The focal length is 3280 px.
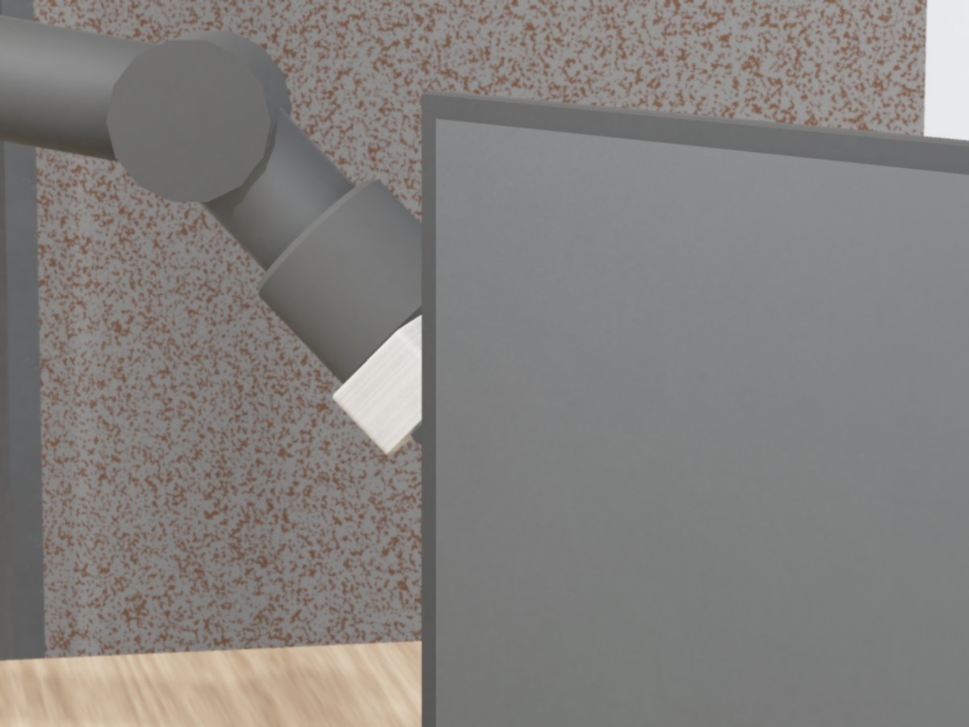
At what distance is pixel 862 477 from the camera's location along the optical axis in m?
0.975

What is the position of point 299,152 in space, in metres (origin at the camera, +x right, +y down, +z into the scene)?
(-0.078, -0.089, 1.374)

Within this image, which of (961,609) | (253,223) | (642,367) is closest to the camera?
(961,609)

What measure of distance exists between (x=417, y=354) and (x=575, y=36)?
2.610 m

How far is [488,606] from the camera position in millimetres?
1126

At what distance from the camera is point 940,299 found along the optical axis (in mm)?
943

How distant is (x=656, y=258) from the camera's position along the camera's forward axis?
104.0 cm

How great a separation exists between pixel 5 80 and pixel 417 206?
2676 millimetres

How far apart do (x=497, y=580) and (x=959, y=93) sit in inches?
39.20

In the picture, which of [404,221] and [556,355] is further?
[404,221]

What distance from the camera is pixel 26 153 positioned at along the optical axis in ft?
11.202

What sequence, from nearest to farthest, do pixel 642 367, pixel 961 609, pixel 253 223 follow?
pixel 961 609 → pixel 642 367 → pixel 253 223

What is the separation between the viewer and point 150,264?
4.242m

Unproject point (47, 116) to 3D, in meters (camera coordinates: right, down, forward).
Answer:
(-0.183, -0.103, 1.369)

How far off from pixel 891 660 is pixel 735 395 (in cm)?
9.9

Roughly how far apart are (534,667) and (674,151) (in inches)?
7.58

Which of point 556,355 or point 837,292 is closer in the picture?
point 837,292

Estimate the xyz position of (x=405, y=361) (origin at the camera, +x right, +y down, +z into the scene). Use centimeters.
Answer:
(-3.2, -0.1, 132.3)

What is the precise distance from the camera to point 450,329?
1.128m

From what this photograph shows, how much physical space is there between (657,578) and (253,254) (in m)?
0.382

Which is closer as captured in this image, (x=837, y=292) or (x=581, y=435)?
(x=837, y=292)

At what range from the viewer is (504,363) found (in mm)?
1106

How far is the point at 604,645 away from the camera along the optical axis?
3.537ft
